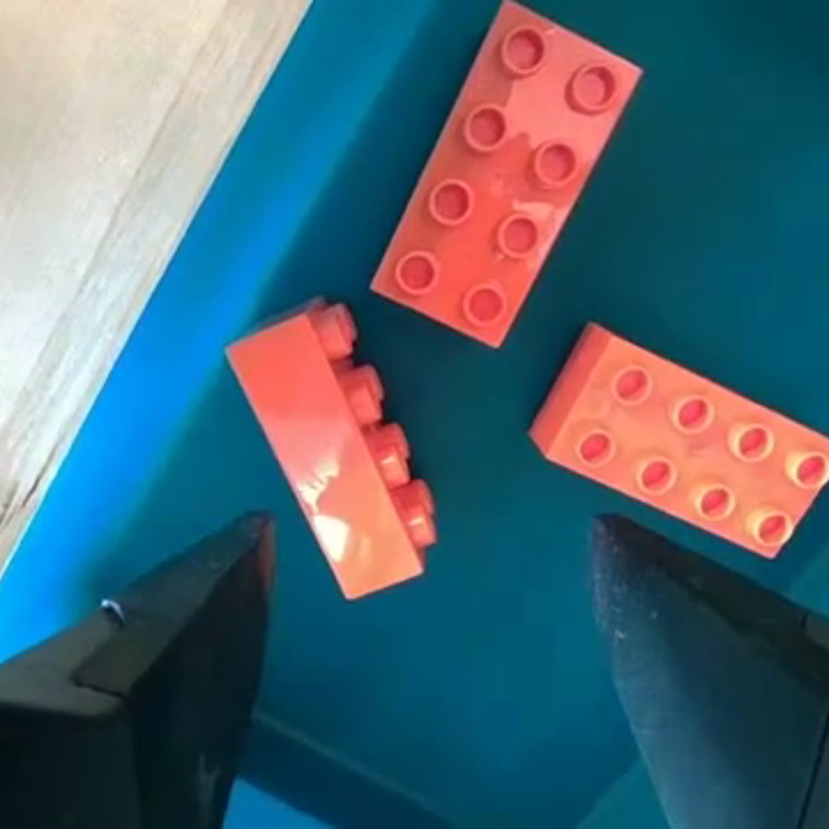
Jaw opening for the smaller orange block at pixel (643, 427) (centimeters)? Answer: Approx. 3.0 cm.
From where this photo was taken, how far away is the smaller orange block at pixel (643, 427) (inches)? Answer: Approx. 6.7 in.
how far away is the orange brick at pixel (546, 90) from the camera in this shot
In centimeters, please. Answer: Approx. 15.1 cm.
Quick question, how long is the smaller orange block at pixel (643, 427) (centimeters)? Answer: Approx. 6.5 cm.
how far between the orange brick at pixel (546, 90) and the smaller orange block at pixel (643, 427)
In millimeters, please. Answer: Approx. 76 mm.
